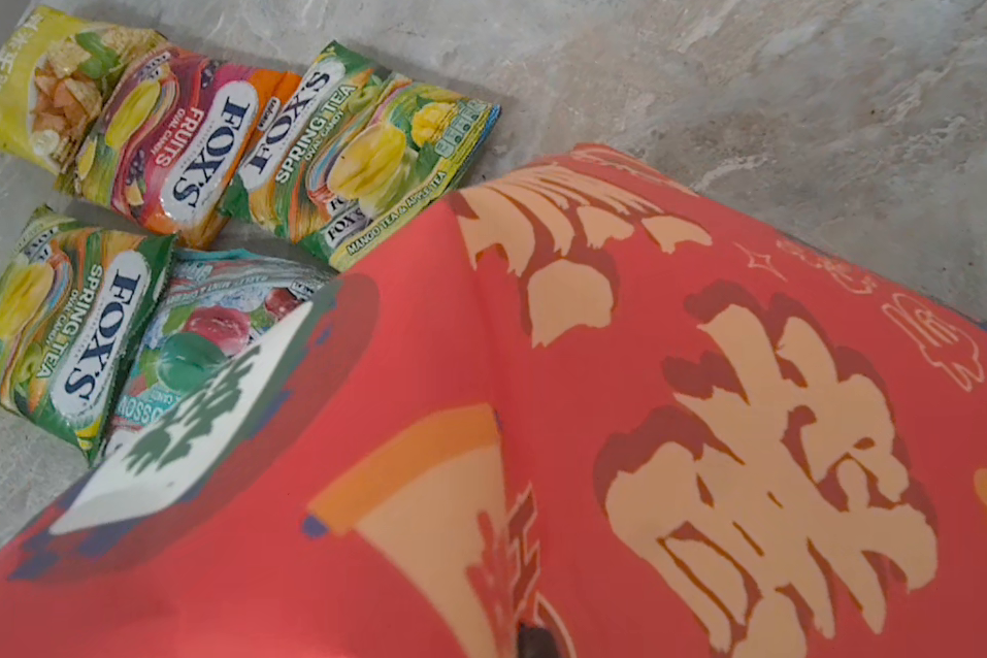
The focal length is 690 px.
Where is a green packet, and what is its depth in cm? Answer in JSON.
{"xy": [368, 143], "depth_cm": 41.1}
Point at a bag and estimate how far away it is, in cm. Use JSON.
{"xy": [609, 423], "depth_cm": 13.6}
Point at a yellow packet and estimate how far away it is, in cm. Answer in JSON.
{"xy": [31, 109], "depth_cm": 51.4}
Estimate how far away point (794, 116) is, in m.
0.370
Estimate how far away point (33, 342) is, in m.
0.449
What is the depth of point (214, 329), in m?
0.402
